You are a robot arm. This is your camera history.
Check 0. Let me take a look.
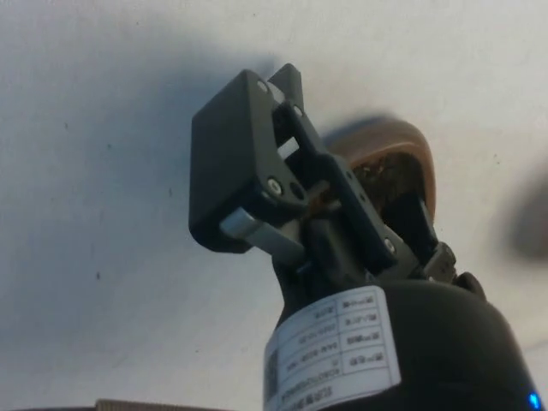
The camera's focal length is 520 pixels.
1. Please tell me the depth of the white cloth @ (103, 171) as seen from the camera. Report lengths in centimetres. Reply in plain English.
From the lens, the white cloth @ (103, 171) is about 25.2cm away.
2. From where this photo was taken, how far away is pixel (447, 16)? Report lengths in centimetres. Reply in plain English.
Seen from the camera, pixel (447, 16) lies at a depth of 23.6cm.
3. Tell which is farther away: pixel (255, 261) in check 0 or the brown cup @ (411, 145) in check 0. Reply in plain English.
Measured from the camera, the farther of pixel (255, 261) in check 0 and the brown cup @ (411, 145) in check 0 is pixel (255, 261) in check 0.
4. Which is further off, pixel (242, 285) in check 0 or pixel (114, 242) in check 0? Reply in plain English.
Between pixel (242, 285) in check 0 and pixel (114, 242) in check 0, the object deeper in the scene is pixel (242, 285) in check 0.
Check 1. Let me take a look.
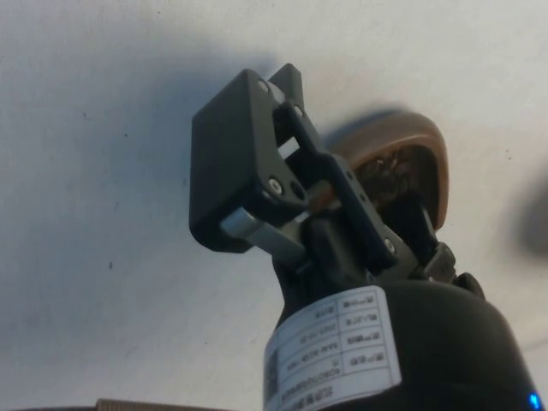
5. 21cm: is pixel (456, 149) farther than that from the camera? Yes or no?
yes
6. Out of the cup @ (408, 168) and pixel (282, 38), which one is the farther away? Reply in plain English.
Seen from the camera, of the cup @ (408, 168) and pixel (282, 38) the further one is the cup @ (408, 168).
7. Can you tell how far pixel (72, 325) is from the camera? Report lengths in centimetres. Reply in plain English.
The range from the camera to pixel (72, 325) is 32.2cm.
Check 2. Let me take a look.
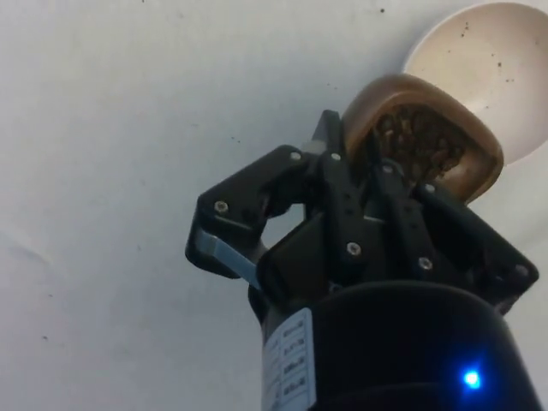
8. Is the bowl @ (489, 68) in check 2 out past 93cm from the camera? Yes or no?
no
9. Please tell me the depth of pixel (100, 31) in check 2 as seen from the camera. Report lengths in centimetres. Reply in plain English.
The camera is separated from pixel (100, 31) in check 2 by 39.5cm.
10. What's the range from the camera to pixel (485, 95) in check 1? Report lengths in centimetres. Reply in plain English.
Pixel (485, 95) in check 1 appears at a camera distance of 27.0cm.
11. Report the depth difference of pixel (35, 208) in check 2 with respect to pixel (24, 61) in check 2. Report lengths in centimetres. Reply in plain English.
Along the viewing axis, pixel (35, 208) in check 2 lies beyond pixel (24, 61) in check 2 by 6.7cm.
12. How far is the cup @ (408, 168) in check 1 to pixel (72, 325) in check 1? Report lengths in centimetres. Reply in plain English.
As the crow flies, the cup @ (408, 168) in check 1 to pixel (72, 325) in check 1 is 22.2cm.
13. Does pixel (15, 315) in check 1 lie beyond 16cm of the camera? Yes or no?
yes
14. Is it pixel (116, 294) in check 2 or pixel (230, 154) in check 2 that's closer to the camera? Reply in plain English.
For pixel (116, 294) in check 2 versus pixel (230, 154) in check 2, closer to the camera is pixel (230, 154) in check 2.
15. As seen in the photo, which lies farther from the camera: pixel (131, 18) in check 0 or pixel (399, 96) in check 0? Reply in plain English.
Of pixel (131, 18) in check 0 and pixel (399, 96) in check 0, the more remote from the camera is pixel (399, 96) in check 0.
